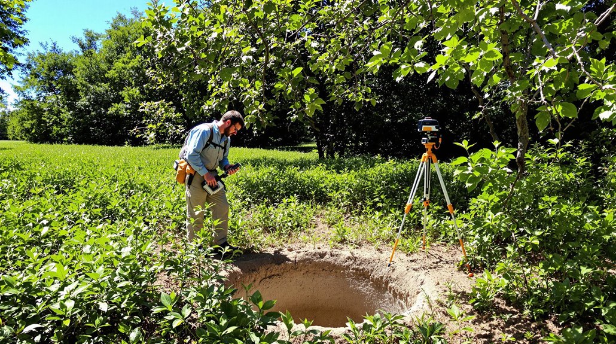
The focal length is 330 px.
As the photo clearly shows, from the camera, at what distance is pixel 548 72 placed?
2.19 m

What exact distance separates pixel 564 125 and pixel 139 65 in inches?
506

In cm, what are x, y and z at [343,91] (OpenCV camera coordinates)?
(48, -108, 448)

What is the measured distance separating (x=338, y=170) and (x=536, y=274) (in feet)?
17.2

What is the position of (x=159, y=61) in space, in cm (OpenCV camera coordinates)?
(-259, -192, 582)

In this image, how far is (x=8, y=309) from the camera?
2027 millimetres

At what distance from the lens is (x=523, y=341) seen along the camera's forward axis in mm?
2668

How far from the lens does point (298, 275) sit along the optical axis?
175 inches

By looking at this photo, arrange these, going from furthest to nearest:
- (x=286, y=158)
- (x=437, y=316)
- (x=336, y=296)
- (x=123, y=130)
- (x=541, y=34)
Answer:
(x=123, y=130) > (x=286, y=158) > (x=336, y=296) > (x=437, y=316) > (x=541, y=34)

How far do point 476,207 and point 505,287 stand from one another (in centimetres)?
111

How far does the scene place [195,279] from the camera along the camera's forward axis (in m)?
2.52

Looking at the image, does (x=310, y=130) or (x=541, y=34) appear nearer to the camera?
(x=541, y=34)

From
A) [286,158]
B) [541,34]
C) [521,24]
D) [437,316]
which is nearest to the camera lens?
[541,34]

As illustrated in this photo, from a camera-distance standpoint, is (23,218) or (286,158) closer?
(23,218)

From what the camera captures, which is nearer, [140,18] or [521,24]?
[521,24]

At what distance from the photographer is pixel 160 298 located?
8.19ft

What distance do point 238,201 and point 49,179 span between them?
370 cm

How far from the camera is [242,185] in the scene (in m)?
6.84

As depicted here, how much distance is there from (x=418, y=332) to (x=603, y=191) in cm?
386

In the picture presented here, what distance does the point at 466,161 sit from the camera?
3064 millimetres

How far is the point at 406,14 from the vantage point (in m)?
3.32

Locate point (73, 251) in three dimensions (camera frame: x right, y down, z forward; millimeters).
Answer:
(-1991, 674, 2824)

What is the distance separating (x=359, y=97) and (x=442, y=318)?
2796 mm
